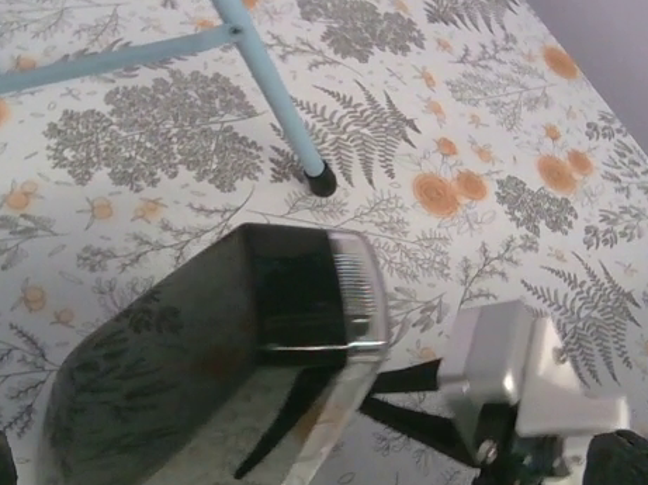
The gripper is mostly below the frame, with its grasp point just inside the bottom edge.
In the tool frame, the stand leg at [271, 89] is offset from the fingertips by 0.6 in to the left, 0.2 in up and 10.7 in forward.
